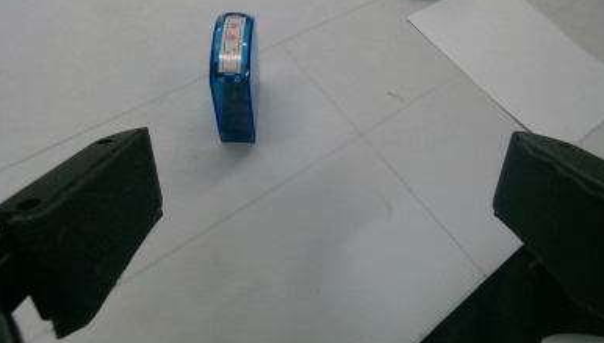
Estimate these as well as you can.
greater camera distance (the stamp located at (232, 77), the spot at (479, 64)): The spot at (479, 64).
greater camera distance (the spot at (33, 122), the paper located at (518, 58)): The paper located at (518, 58).
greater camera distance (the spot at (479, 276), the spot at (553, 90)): The spot at (553, 90).
